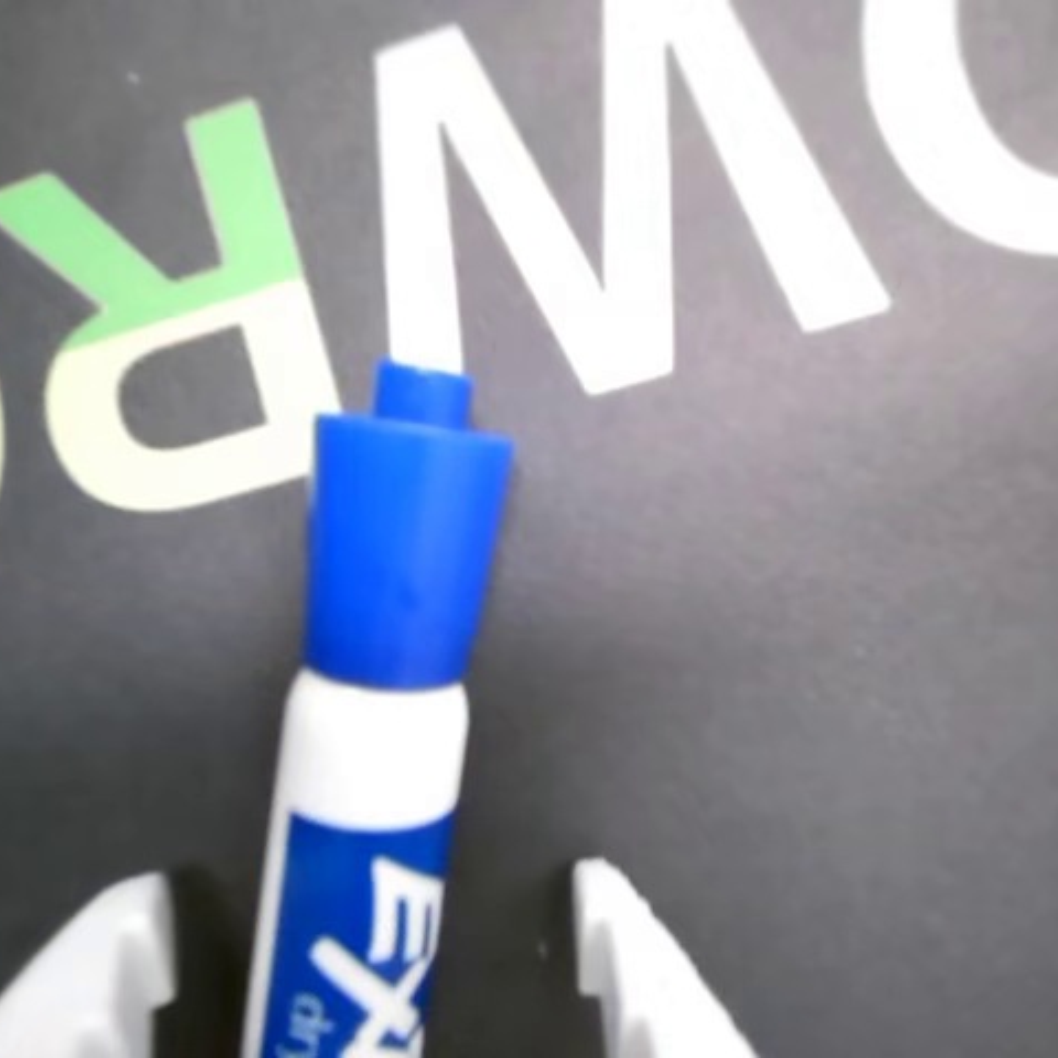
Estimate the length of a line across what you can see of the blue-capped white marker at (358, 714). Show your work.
Physical span ≈ 1.6 cm
Endpoints: (287, 706), (467, 727)
Apparent span = √((467 − 287)² + (727 − 706)²) = 181 px
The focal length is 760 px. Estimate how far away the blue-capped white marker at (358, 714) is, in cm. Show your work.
Distance from the camera = focal length × physical span ÷ apparent span = 760 × 1.6 ÷ 181 = 6.7 cm
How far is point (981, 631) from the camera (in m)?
0.075
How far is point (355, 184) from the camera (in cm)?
7.7
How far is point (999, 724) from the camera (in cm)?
7.5
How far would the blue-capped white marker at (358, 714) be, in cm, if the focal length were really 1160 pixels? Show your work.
Distance from the camera = focal length × physical span ÷ apparent span = 1160 × 1.6 ÷ 181 = 10.3 cm
